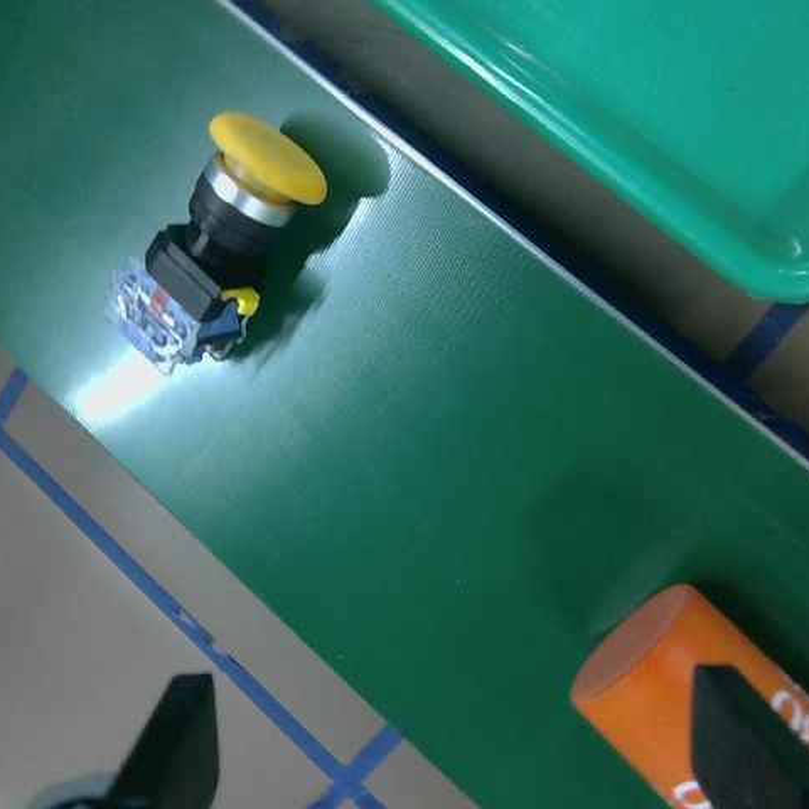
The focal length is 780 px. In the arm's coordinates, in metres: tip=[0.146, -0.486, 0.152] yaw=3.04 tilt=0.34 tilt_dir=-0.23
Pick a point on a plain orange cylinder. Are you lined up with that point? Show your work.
Plain orange cylinder: at (632, 686)
Spot straight below the gripper: (525, 568)
Offset right in the image ≈ 0.033 m
Offset up in the image ≈ -0.022 m
Image right, in the arm's axes = (cos(yaw), sin(yaw)) = (cos(3.04), sin(3.04)) = (-0.995, 0.101)
Image up, in the arm's axes = (-sin(yaw), cos(yaw)) = (-0.101, -0.995)
Move = offset right * image right + offset up * image up = 0.033 * (-0.995, 0.101) + (-0.022) * (-0.101, -0.995) = (-0.031, 0.025) m
Target = tip + move = (0.146, -0.486) + (-0.031, 0.025) = (0.115, -0.461) m
Distance to move = sqrt((-0.031)^2 + 0.025^2) = 0.040 m
Lined up (within 0.02 m)? 0.040 >= 0.02, so no
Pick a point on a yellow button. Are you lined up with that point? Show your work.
Yellow button: at (250, 144)
Spot straight below the gripper: (525, 568)
Offset right in the image ≈ -0.070 m
Offset up in the image ≈ 0.129 m
Image right, in the arm's axes = (cos(yaw), sin(yaw)) = (cos(3.04), sin(3.04)) = (-0.995, 0.101)
Image up, in the arm's axes = (-sin(yaw), cos(yaw)) = (-0.101, -0.995)
Move = offset right * image right + offset up * image up = -0.070 * (-0.995, 0.101) + 0.129 * (-0.101, -0.995) = (0.057, -0.135) m
Target = tip + move = (0.146, -0.486) + (0.057, -0.135) = (0.203, -0.621) m
Distance to move = sqrt(0.057^2 + (-0.135)^2) = 0.147 m
Lined up (within 0.02 m)? 0.147 >= 0.02, so no
